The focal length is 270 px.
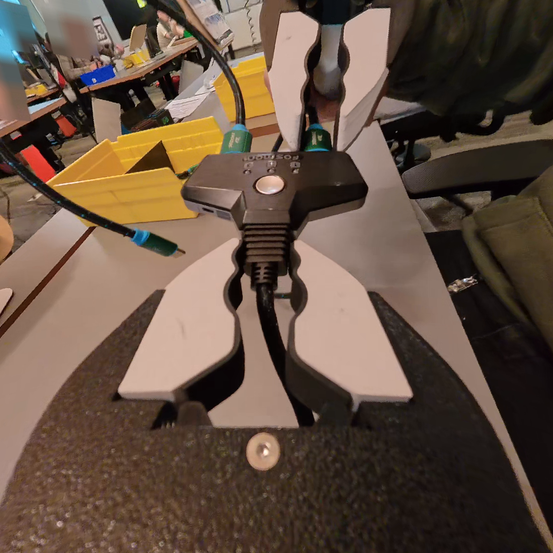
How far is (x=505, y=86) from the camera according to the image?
0.830 feet

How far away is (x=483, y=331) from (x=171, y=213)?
1.542 feet

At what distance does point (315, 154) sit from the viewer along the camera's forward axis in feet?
0.50

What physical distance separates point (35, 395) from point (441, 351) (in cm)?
42.5

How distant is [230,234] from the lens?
1.400ft

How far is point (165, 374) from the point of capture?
66mm

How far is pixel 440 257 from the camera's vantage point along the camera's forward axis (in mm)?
341

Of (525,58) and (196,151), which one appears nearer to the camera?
(525,58)

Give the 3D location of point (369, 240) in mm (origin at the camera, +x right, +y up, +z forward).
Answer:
(119, 48, 351)

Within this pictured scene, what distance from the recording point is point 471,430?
0.06 metres

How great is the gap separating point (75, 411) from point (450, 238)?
0.41 meters

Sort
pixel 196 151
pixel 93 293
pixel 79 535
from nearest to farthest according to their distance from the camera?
pixel 79 535 < pixel 93 293 < pixel 196 151

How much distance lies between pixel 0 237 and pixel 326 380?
0.51 metres

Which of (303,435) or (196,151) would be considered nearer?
(303,435)

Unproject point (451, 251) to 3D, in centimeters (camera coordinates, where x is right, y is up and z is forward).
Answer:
(21.4, 3.3, 34.2)

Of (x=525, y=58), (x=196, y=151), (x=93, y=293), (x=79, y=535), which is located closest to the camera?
(x=79, y=535)

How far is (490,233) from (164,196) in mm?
450

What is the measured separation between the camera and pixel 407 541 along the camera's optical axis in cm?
4.2

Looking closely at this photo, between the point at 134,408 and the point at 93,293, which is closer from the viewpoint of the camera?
the point at 134,408

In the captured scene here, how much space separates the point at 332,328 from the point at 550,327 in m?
0.24

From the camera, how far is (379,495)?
4.6 cm

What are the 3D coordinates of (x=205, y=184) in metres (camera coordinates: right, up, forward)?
(-0.039, 0.051, 0.145)

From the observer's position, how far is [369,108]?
15.9 centimetres
